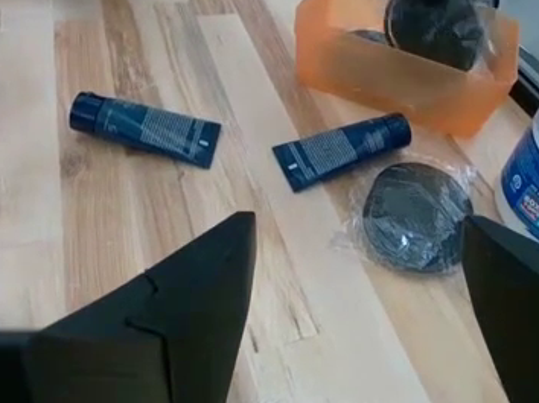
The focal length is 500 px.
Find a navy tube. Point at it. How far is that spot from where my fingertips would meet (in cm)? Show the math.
Where the fingertips would meet: at (360, 234), depth ≈ 10.9 cm
Navy tube: at (320, 155), depth ≈ 37.1 cm
Forward = object depth − fingertip depth = 37.1 − 10.9 = 26.2 cm
Right of the fingertips ≈ -0.5 cm
Down from the fingertips ≈ -1.4 cm
Straight-line distance = √(forward² + right² + down²) = √(26.2² + (-0.5)² + (-1.4)²) = 26.2 cm
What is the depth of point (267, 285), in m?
0.303
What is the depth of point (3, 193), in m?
0.319
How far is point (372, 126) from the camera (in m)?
0.384
